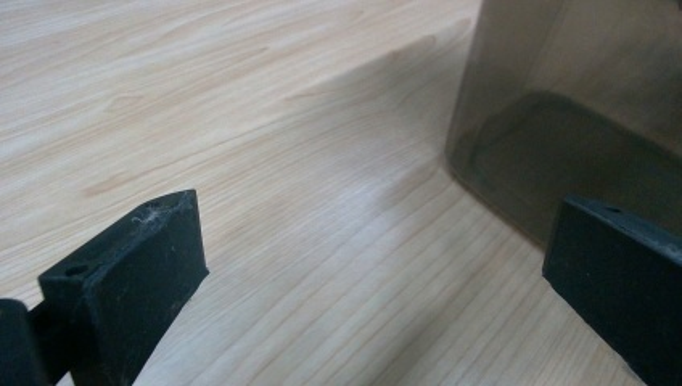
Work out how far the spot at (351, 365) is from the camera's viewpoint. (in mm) about 127 mm
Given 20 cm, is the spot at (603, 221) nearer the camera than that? yes
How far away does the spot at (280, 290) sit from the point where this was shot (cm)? about 14.3 cm
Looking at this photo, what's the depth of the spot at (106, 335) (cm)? about 5.8 cm
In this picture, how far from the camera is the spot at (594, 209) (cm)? about 7.6 cm
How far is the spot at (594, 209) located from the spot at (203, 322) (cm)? about 13.1 cm
